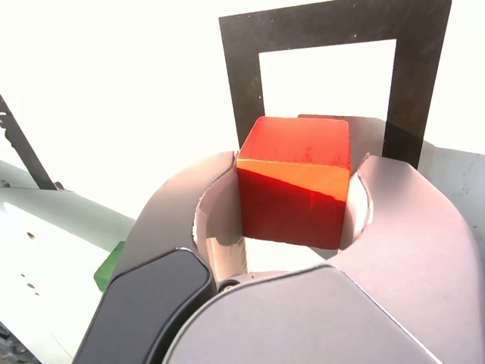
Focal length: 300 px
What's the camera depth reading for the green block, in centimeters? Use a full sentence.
The z-distance from the camera to the green block is 23.6 centimetres.

